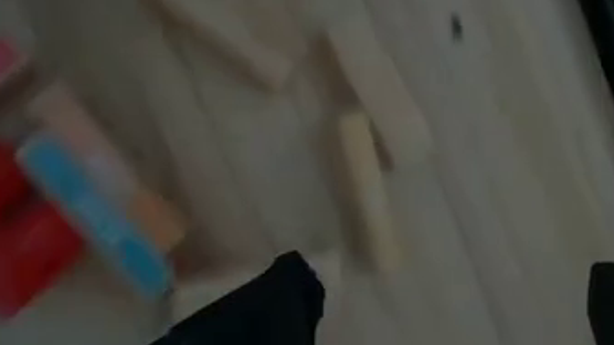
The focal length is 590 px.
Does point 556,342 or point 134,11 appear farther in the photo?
point 556,342

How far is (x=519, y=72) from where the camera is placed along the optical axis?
1.060 ft

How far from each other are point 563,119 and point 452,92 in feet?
0.24

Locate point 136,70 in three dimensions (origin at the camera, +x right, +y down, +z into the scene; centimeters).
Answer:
(-7.3, -4.5, 27.4)

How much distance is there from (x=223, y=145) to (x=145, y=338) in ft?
0.30

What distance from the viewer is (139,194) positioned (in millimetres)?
250

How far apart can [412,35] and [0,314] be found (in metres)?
0.22

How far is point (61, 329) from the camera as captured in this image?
26.4 centimetres

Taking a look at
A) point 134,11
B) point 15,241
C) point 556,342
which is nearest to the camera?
point 15,241

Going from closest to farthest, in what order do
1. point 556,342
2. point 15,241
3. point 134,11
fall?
point 15,241 < point 134,11 < point 556,342

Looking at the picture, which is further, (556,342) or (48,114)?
(556,342)

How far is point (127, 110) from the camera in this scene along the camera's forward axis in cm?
27.3

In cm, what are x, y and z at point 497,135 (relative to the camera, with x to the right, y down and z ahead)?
(10.6, -2.0, 31.9)

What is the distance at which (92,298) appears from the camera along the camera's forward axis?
267mm

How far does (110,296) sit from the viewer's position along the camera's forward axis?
269 mm

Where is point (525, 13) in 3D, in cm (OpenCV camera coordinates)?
(12.4, -9.1, 32.5)

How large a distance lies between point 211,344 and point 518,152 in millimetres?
281

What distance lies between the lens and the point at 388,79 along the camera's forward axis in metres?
0.30

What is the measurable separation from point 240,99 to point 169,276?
0.09m

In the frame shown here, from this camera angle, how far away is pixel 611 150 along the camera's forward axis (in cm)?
33.7

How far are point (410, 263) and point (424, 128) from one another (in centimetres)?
7.0

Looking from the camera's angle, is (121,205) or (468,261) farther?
(468,261)

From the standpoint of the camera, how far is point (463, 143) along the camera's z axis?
1.027 ft
